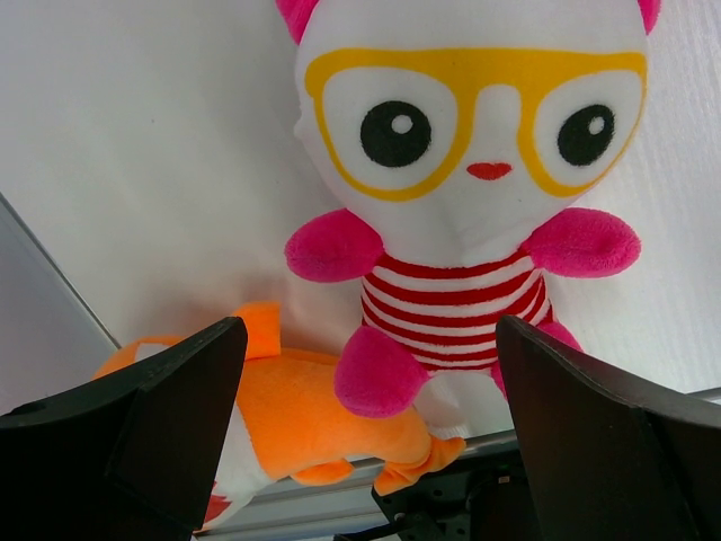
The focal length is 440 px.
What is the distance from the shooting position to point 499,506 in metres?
0.262

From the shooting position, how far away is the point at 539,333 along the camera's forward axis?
0.122 meters

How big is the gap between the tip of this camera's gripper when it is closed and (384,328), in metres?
0.056

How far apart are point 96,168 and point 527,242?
250 millimetres

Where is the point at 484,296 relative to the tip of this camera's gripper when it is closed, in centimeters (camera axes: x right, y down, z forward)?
(4.6, -0.9, 2.4)

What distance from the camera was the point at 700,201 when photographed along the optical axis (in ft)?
0.643

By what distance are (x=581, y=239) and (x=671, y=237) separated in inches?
3.13

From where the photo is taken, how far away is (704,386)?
0.769 feet

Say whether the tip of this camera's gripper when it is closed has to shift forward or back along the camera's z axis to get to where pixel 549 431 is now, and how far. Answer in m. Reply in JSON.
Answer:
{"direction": "back", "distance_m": 0.045}

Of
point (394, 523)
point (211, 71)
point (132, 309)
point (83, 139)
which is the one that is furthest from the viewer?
point (394, 523)

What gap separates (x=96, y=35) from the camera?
22.7 centimetres

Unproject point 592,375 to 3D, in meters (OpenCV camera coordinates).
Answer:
(0.047, 0.022, 0.091)

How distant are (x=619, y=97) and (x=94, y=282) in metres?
0.324

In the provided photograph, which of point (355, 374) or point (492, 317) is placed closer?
point (492, 317)

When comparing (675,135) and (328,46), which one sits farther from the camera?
(675,135)

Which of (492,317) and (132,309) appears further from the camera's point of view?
(132,309)

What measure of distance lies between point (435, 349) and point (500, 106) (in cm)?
10.9

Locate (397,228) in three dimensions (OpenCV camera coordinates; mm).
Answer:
(11, -15, 159)

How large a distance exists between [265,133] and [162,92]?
60 millimetres

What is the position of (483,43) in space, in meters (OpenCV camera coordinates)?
(0.033, -0.063, 0.121)

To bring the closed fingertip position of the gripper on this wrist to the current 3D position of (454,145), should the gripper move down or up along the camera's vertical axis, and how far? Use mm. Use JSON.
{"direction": "up", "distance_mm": 57}

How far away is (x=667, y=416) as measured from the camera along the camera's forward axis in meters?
0.065

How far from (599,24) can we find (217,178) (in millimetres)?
195

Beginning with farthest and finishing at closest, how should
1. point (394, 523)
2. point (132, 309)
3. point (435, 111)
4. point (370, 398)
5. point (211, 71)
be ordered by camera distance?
point (394, 523)
point (132, 309)
point (211, 71)
point (370, 398)
point (435, 111)

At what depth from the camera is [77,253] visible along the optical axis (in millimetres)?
297

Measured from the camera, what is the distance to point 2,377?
12.56 inches

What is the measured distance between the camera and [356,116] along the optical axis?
0.442 ft
